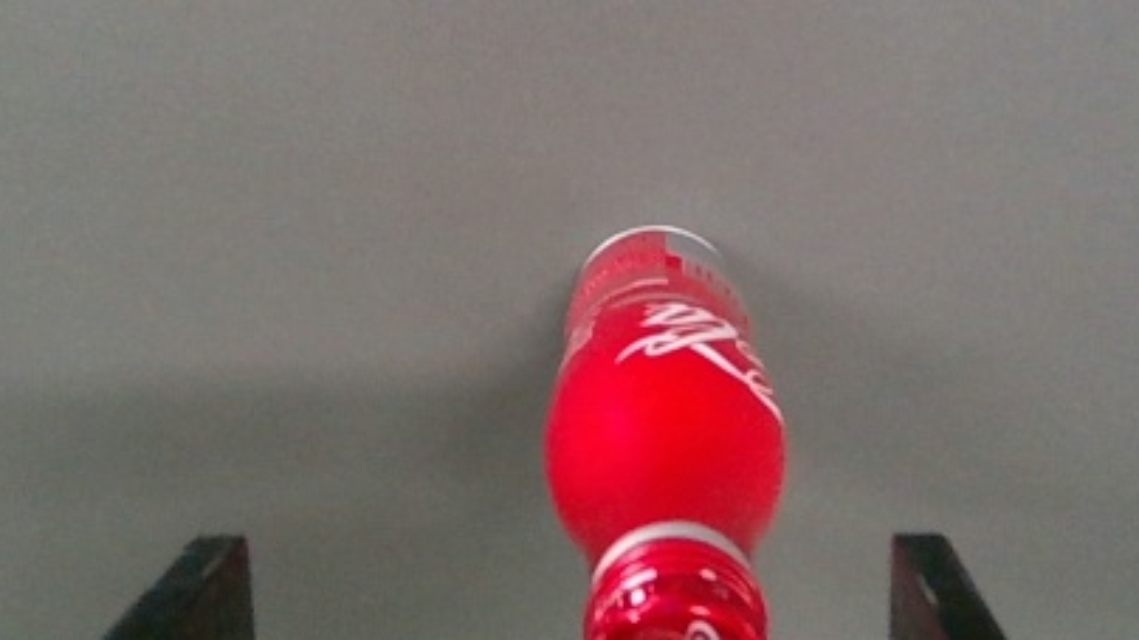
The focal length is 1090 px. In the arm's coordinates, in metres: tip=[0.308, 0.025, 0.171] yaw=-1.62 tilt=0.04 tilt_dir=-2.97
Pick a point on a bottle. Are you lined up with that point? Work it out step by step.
Bottle: pixel (666, 427)
Going straight down, the gripper lands at: (578, 387)
Error right in the image ≈ 0.017 m
Error up in the image ≈ -0.001 m
Image right, in the arm's axes = (cos(yaw), sin(yaw)) = (cos(-1.62), sin(-1.62)) = (-0.049, -0.999)
Image up, in the arm's axes = (-sin(yaw), cos(yaw)) = (0.999, -0.049)
Move = error right × image right + error up × image up = 0.017 × (-0.049, -0.999) + (-0.001) × (0.999, -0.049) = (-0.002, -0.017) m
Target = tip + move = (0.308, 0.025) + (-0.002, -0.017) = (0.306, 0.008) m
Distance to move = √((-0.002)² + (-0.017)²) = 0.017 m
Lined up (within 0.02 m)? 0.017 < 0.02, so yes
